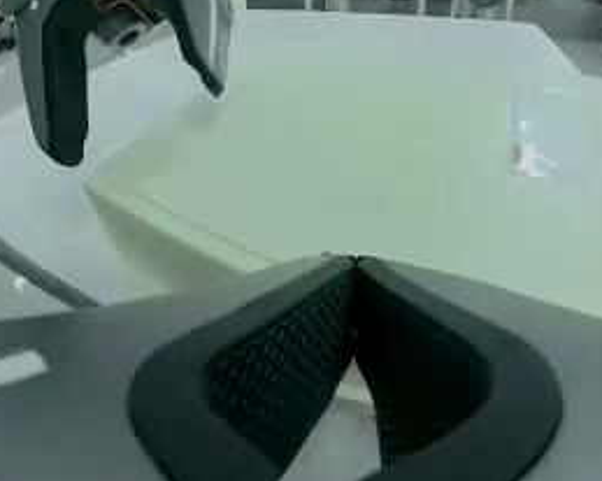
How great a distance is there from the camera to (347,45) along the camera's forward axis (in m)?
0.47

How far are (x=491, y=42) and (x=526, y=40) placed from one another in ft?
0.26

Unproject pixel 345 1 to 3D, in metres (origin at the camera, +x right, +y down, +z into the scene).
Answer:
(0.367, -2.170, 2.705)

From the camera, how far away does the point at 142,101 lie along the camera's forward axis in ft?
1.29

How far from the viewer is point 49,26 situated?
0.15 m

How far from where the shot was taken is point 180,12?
0.470 ft

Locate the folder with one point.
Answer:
[473, 149]

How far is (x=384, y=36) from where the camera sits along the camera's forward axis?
1.651 ft

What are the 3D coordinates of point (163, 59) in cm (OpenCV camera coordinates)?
(-22.3, -26.0, 48.5)

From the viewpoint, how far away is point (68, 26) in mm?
156

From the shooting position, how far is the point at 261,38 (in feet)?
1.68

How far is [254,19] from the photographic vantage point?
61.2cm
